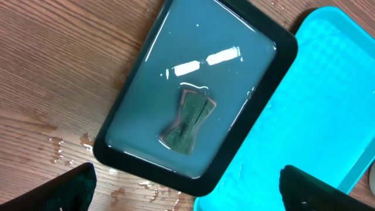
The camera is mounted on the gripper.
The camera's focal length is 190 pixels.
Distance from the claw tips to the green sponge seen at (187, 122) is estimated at 175 mm.
